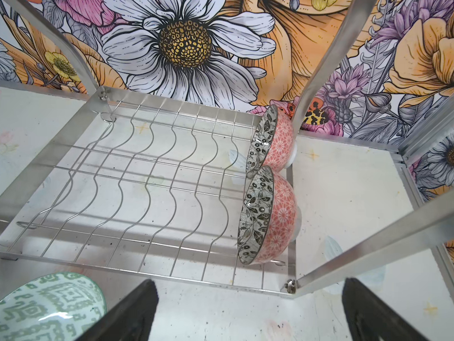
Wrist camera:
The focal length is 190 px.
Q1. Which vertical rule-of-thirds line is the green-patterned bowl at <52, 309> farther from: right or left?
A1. Right.

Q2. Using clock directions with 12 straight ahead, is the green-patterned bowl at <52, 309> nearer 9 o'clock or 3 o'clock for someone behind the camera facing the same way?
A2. 9 o'clock.

